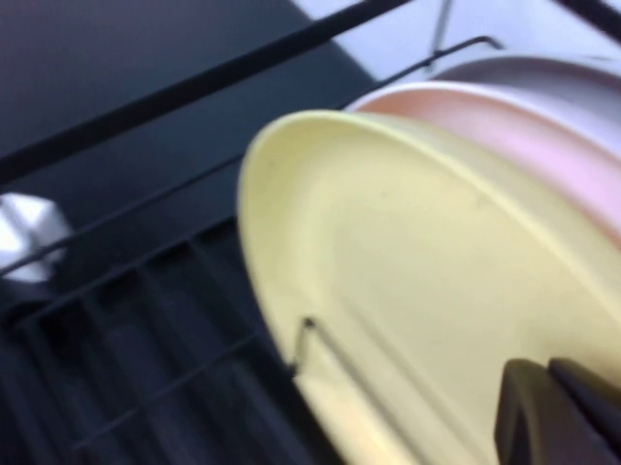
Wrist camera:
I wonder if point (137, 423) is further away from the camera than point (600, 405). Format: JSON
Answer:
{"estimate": true}
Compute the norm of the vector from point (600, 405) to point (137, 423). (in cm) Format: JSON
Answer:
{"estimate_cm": 20.6}
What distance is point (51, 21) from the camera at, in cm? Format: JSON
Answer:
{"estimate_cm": 40.0}
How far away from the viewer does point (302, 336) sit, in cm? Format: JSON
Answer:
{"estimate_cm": 21.9}
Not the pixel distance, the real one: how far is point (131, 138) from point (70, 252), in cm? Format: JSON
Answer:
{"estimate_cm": 8.0}
